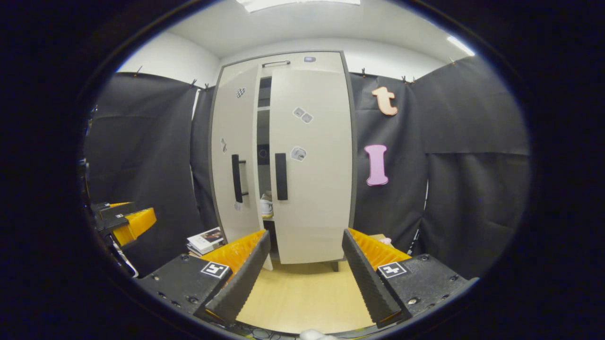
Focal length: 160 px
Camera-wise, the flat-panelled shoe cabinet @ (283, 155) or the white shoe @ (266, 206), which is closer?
the flat-panelled shoe cabinet
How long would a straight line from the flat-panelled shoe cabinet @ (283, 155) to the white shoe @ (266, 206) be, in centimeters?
approximately 23.0cm
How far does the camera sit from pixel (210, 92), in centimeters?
approximately 94.1cm
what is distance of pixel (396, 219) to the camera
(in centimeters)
approximately 103.5cm
